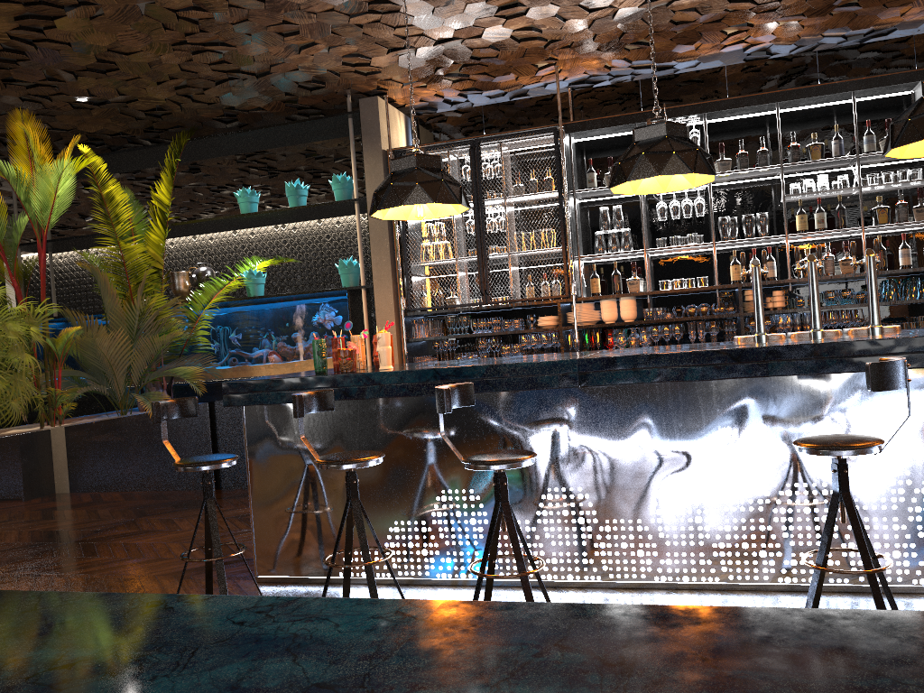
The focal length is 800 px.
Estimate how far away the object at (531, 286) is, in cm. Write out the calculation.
Edges: (529, 274), (529, 299)
Physical span ≈ 22.9 cm
Span in the image = 299 − 274 = 25 px
Distance = focal length × physical span / span in the image = 800 × 22.9 / 25 = 732.8 cm
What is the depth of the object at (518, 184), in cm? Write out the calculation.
Edges: (518, 172), (517, 195)
Physical span ≈ 21.0 cm
Span in the image = √((518 − 517)² + (195 − 172)²) = 23 px
Distance = focal length × physical span / span in the image = 800 × 21.0 / 23 = 730.4 cm
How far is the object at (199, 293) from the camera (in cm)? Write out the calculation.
Edges: (181, 298), (223, 298)
Physical span ≈ 43.4 cm
Span in the image = 223 − 181 = 42 px
Distance = focal length × physical span / span in the image = 800 × 43.4 / 42 = 826.7 cm
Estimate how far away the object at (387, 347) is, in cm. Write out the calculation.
Edges: (387, 320), (387, 369)
Physical span ≈ 28.7 cm
Span in the image = 369 − 320 = 49 px
Distance = focal length × physical span / span in the image = 800 × 28.7 / 49 = 468.6 cm
